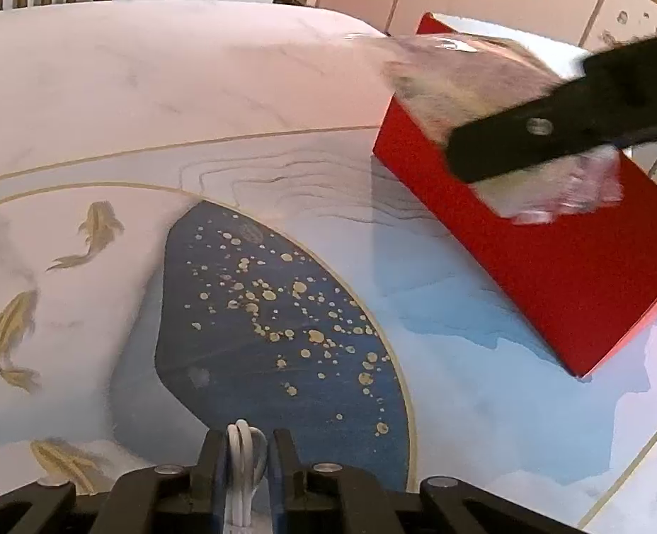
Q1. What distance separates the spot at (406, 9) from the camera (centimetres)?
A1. 241.4 cm

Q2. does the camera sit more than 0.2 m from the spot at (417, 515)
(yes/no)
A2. No

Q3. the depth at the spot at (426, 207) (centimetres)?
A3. 33.7 cm

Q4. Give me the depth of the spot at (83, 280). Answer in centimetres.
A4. 21.5 cm

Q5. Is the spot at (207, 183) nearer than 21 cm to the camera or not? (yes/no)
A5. No

